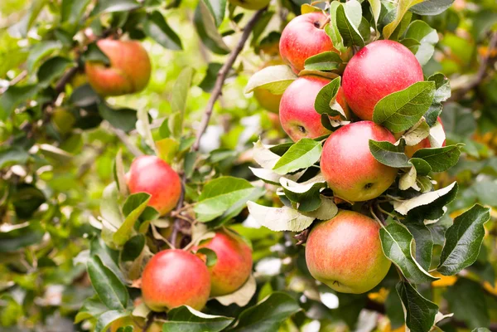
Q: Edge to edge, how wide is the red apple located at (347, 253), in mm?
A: About 70 mm, judging by the image.
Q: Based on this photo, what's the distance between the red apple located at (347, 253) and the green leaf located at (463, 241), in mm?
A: Roughly 102 mm in a straight line.
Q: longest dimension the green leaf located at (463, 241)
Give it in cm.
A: Probably 6.6 cm.
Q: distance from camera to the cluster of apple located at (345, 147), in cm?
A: Somewhere near 65.2 cm.
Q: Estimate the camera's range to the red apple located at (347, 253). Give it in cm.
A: Roughly 67.1 cm from the viewpoint.
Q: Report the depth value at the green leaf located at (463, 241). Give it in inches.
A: 27.1 in, roughly.
